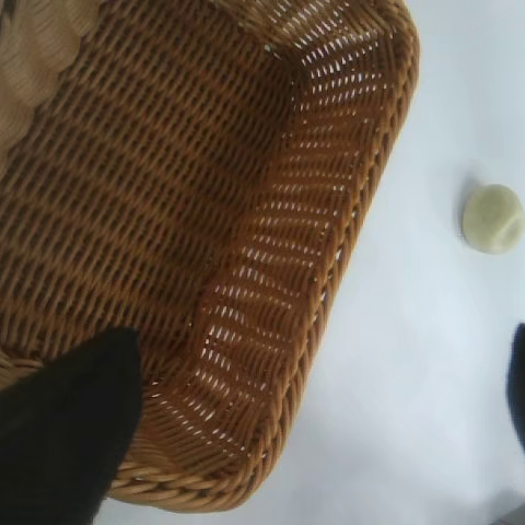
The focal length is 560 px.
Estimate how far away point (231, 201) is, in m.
0.342
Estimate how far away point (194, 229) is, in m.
0.325
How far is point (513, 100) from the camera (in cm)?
55.4
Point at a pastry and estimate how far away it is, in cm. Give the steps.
Pixel: (492, 217)
Edge pixels: (493, 185), (493, 253)
Size in pixels = 253 - 185 = 68 px
Physical size ≈ 6.1 cm
Distance from the camera = focal length · physical size / size in pixels = 560 · 6.1 / 68 = 50.2 cm
